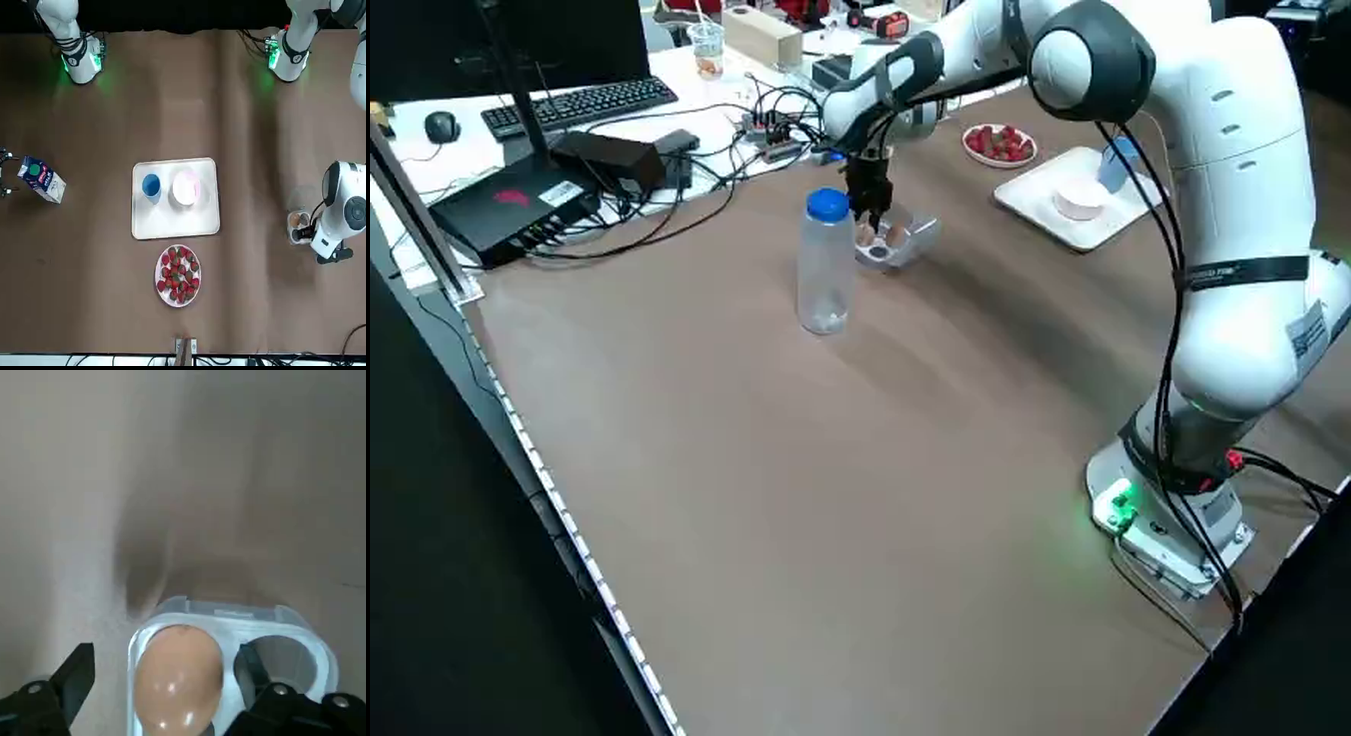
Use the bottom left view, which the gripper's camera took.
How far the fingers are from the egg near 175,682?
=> 0.033 meters
